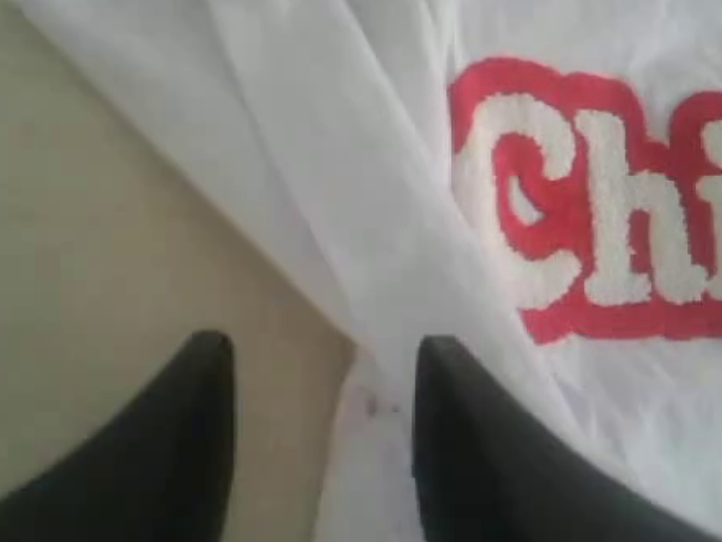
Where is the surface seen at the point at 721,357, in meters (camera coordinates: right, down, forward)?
(0.124, 0.029, 0.285)

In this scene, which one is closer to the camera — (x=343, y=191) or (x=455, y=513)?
(x=455, y=513)

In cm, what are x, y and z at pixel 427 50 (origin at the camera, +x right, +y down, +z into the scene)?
(1.8, -6.0, 21.5)

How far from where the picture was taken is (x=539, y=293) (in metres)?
0.248

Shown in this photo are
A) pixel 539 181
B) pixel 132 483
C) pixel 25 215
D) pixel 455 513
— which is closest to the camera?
pixel 132 483

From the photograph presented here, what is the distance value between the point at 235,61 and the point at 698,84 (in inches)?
7.04

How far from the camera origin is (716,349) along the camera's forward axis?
0.931ft

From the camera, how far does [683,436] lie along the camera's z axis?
0.273m

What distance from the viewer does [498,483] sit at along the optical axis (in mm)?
86

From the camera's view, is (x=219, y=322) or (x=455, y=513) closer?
(x=455, y=513)

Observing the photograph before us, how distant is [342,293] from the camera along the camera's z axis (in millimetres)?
215

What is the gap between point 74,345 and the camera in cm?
18.5

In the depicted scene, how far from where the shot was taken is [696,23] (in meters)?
0.292

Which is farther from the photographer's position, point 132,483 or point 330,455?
point 330,455

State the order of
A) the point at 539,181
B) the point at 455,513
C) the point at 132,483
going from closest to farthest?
the point at 132,483 → the point at 455,513 → the point at 539,181

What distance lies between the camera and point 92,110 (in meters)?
0.189

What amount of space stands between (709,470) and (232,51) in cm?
21.0

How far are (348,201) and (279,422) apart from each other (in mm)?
60

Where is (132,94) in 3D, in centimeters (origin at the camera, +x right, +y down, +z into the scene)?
(-5.5, -4.3, 19.2)

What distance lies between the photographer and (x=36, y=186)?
182 mm

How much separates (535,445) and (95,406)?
0.129 m

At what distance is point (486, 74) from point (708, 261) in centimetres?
10.7

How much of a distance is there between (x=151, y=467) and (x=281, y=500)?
0.438ft
